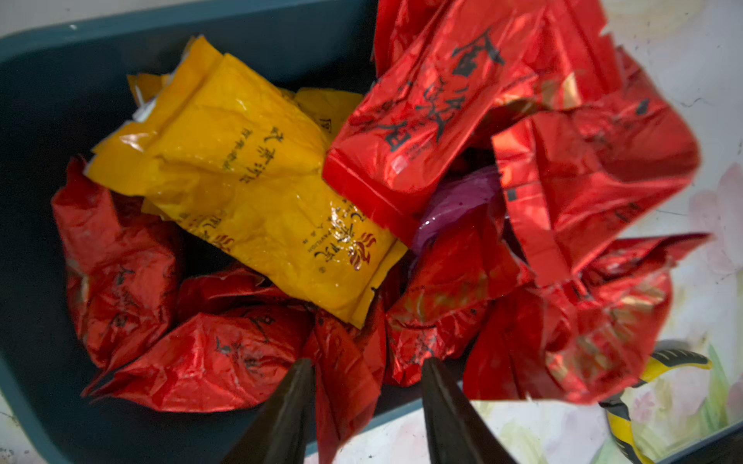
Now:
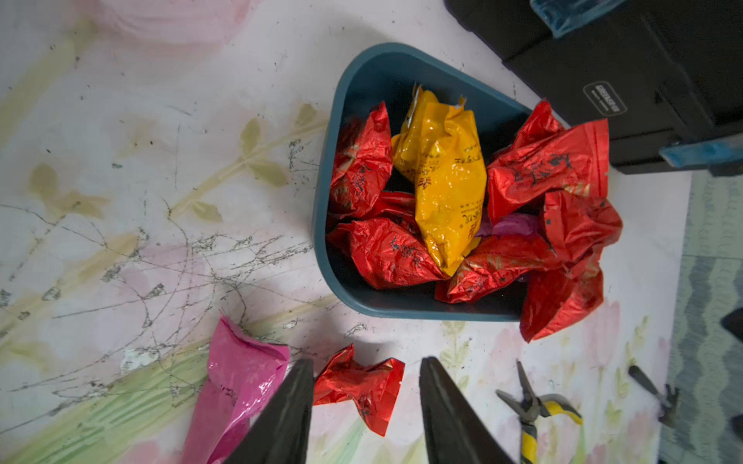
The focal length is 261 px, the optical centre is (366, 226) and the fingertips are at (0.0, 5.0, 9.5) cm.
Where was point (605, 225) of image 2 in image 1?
[649, 180]
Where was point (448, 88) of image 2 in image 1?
[178, 42]
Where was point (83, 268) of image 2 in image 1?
out of view
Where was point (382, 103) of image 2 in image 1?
[69, 166]
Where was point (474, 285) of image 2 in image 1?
[417, 353]
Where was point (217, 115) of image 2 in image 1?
out of view
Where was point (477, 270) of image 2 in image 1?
[412, 325]
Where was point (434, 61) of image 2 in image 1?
[91, 28]
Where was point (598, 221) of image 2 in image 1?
[632, 168]
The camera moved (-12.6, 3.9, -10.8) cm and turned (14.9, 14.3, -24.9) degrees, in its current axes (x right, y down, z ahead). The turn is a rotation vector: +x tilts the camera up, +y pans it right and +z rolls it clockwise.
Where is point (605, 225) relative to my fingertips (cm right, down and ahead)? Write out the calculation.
In image 1: (649, 180)
Lens distortion: small
With the camera's turn undone = (649, 180) rotated by (-14.9, -14.3, 24.9) degrees = (526, 340)
Shift in y = 340 - 225 = 115 px
Pixels from centre = 340 - 226 = 114 px
Depth = (focal length × move down - pixels from centre × move ahead) / shift = (261 × 3.9 - 114 × (-10.8)) / 115 = (1017.9 - (-1231.2)) / 115 = 2249.1 / 115 = 19.6 cm
Right of the camera = (x - centre x) × depth / focal length = (605 - 366) × 19.6 / 261 = 17.9 cm
Down from the camera = (y - centre y) × depth / focal length = (225 - 226) × 19.6 / 261 = -0.1 cm
Offset = (right, down, depth) - fingertips = (17.9, -0.1, 19.6) - (0.0, 5.0, 9.5) = (17.9, -5.1, 10.1) cm
If I closed now, would that point be between the fingertips? no
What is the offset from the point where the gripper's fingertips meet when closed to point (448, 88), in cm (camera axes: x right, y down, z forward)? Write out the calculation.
In image 1: (178, 42)
Lens distortion: small
With the camera's turn undone = (178, 42) rotated by (-14.9, -14.3, 24.9) degrees = (198, 35)
Shift in x = 198 - 448 = -250 px
Pixels from centre = 198 - 366 = -168 px
Depth = (focal length × move right - pixels from centre × move ahead) / shift = (261 × (-12.6) - (-168) × (-10.8)) / (-250) = (-3288.6 - 1814.4) / (-250) = -5103 / (-250) = 20.4 cm
Right of the camera ≈ 6.4 cm
Down from the camera ≈ -10.1 cm
Offset = (right, down, depth) - fingertips = (6.4, -10.1, 20.4) - (0.0, 5.0, 9.5) = (6.4, -15.1, 10.9) cm
If I closed now, would that point be between the fingertips? no
